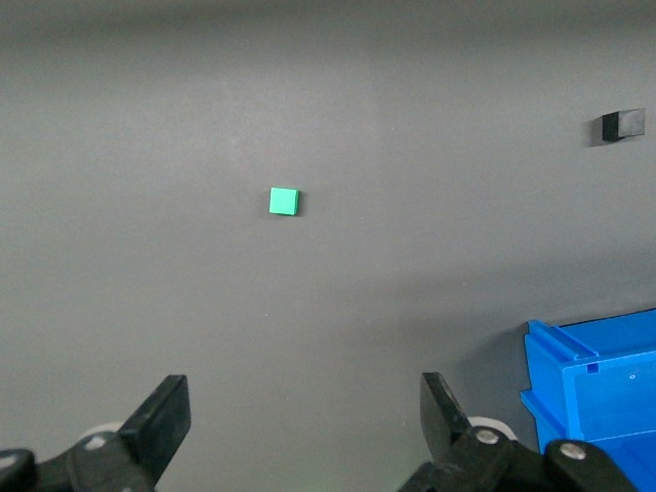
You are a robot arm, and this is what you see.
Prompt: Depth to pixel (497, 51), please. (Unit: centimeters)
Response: 54.9 cm or so.

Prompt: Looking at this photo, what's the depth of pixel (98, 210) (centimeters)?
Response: Its depth is about 60.2 cm.

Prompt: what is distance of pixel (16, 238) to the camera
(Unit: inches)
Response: That's 24.1 in.

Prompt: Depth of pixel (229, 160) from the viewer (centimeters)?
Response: 58.4 cm, roughly.

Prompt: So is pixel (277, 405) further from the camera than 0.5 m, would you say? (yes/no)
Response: yes

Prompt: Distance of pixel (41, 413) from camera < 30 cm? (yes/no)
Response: no

